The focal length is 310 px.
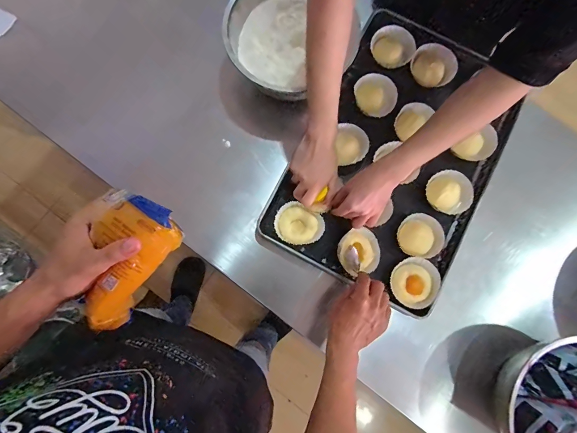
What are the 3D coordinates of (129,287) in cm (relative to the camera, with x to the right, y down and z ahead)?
(-17.6, 7.9, 34.7)

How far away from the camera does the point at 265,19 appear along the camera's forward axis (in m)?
0.710

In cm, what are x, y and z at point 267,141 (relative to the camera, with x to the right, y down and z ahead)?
(-4.7, -17.2, 71.3)

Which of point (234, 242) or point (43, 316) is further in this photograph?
point (234, 242)

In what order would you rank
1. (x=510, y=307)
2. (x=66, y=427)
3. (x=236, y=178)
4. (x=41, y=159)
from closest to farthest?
(x=66, y=427), (x=236, y=178), (x=510, y=307), (x=41, y=159)

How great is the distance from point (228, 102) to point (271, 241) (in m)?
0.346

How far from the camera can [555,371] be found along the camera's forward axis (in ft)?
1.863

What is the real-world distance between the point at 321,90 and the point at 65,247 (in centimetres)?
44.8

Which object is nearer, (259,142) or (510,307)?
(259,142)

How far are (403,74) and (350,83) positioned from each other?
0.415 ft

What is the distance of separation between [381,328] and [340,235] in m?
0.202

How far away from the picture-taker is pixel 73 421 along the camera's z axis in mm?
250

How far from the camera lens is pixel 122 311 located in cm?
36.4

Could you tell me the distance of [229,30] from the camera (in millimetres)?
650

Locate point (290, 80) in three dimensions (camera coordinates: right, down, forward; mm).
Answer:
(3, -301, 694)

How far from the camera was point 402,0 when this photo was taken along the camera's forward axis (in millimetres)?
692

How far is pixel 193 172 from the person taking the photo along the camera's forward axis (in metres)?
0.793

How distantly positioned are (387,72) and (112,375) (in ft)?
2.471

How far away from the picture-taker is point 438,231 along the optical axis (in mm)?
653

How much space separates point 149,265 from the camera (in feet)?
1.131

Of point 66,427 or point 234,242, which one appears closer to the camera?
point 66,427

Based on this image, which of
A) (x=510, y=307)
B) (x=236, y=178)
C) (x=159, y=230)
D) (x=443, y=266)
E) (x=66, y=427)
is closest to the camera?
(x=66, y=427)

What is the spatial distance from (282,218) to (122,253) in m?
0.374
